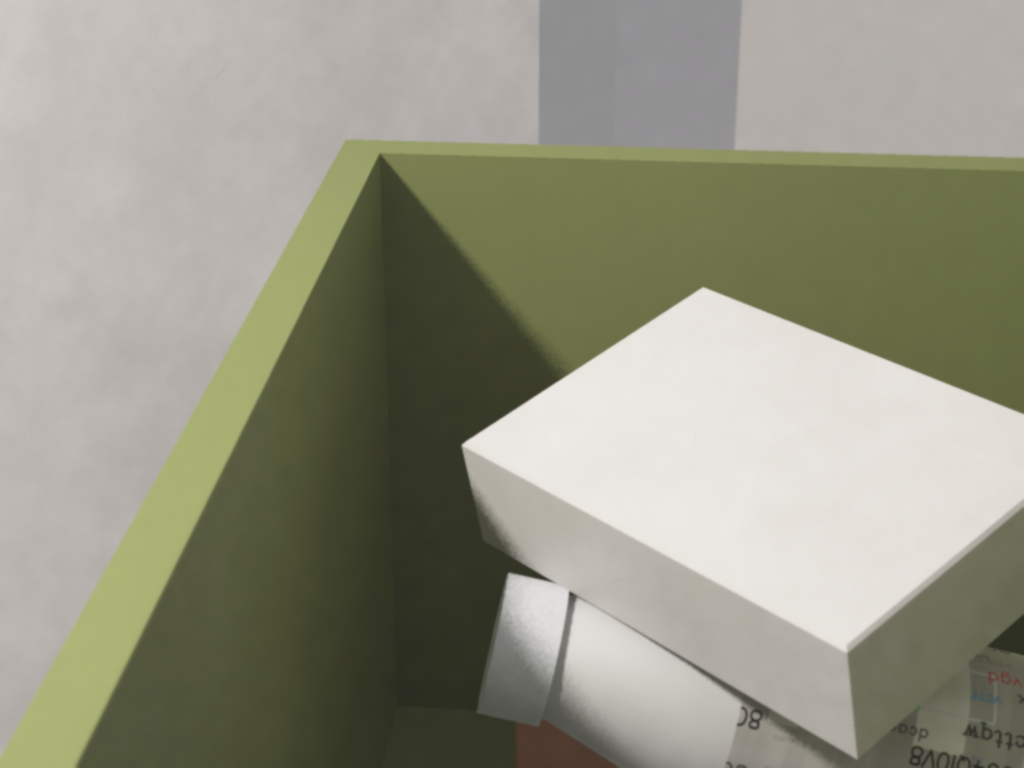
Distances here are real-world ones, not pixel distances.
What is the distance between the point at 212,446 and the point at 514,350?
0.18 m

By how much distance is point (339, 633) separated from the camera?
0.45m

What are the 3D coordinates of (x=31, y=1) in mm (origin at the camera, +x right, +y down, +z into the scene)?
(-203, -162, 806)

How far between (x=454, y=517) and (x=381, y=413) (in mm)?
41

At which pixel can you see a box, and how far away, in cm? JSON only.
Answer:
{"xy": [770, 510], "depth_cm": 36.6}

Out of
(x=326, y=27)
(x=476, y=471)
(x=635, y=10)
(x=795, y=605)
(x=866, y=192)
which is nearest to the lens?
(x=795, y=605)

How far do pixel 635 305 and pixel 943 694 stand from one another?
14.7 cm

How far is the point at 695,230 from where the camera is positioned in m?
0.48

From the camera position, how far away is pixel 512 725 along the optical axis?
0.54 meters

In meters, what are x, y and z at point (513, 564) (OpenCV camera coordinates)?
(0.000, 0.050, 0.528)

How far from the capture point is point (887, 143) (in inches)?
117.87

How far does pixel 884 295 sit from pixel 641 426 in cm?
11.6

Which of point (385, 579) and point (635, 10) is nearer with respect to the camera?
point (385, 579)

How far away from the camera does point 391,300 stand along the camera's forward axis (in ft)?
1.63

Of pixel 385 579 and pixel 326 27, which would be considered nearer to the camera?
pixel 385 579

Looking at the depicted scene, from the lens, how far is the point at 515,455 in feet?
1.30

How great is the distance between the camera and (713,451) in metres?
0.38

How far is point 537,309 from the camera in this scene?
0.49 metres
